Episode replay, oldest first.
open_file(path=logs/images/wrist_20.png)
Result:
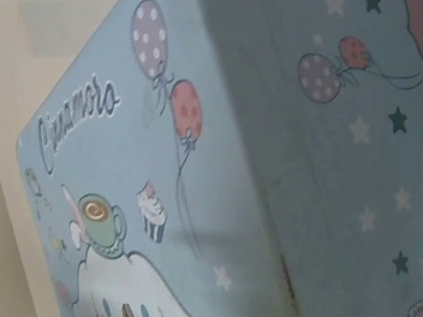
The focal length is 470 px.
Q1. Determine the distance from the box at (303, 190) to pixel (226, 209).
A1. About 0.016 metres

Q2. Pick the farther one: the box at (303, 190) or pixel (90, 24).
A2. Pixel (90, 24)

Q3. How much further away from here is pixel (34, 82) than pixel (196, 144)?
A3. About 0.323 metres

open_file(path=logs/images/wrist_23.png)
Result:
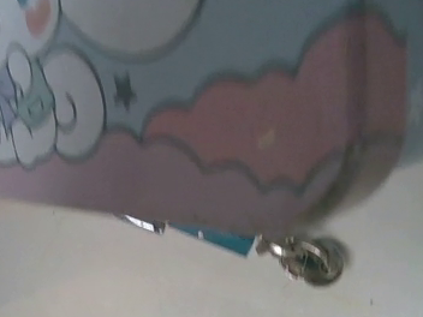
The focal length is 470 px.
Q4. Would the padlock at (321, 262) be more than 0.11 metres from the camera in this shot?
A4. Yes

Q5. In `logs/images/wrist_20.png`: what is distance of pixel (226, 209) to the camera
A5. About 0.097 metres

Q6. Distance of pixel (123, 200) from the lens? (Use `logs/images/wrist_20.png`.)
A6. About 0.136 metres

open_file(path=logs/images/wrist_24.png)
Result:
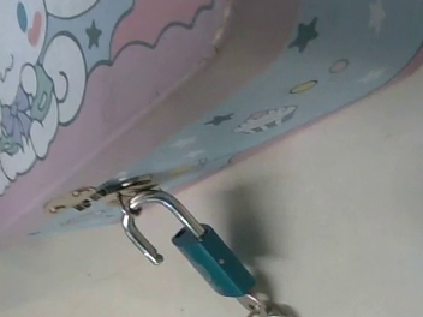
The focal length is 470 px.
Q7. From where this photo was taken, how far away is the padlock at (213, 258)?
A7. About 0.155 metres

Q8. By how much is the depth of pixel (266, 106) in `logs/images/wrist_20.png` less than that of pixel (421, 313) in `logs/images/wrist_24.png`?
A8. 0.033 metres

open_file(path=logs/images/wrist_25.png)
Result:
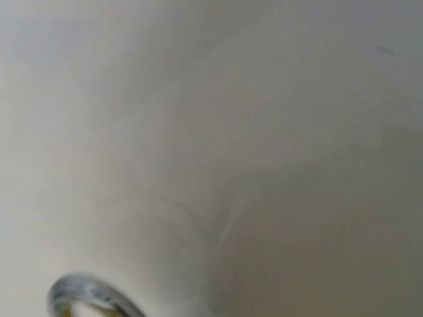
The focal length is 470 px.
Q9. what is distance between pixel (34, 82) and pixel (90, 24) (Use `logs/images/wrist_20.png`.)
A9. About 0.148 metres

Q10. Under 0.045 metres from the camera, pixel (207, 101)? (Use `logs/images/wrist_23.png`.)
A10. No

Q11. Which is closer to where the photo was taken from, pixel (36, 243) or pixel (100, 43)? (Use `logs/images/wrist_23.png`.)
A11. Pixel (100, 43)

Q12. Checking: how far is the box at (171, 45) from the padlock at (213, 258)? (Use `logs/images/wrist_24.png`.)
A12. About 0.089 metres

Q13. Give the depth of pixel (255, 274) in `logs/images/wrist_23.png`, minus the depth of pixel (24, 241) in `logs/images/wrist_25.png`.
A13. 0.036 metres

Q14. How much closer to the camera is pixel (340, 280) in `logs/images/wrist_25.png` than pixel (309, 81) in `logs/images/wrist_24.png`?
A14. 0.027 metres

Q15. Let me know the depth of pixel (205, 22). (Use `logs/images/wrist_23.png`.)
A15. About 0.068 metres

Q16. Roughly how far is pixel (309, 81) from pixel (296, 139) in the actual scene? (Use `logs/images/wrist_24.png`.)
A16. About 0.048 metres

